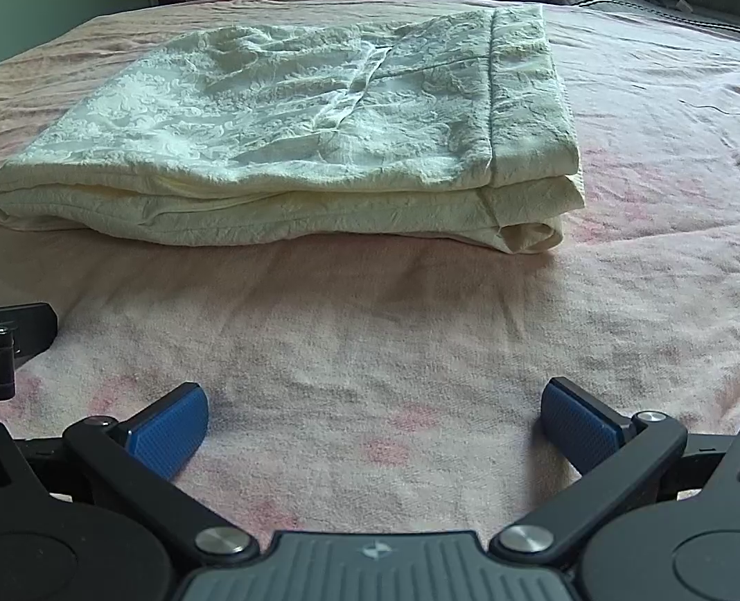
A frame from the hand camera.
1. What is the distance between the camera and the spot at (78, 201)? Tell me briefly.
About 18.4 centimeters from the camera.
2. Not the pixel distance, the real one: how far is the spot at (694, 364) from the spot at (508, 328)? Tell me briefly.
Around 6.2 centimeters.
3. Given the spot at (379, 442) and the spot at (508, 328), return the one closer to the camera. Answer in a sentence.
The spot at (379, 442) is closer.
